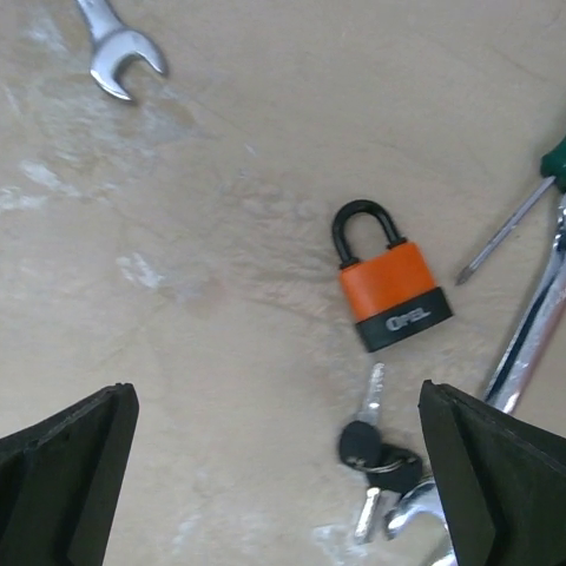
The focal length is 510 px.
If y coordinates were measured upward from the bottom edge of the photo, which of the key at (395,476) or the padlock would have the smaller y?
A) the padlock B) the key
B
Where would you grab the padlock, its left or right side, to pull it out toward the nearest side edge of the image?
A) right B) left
A
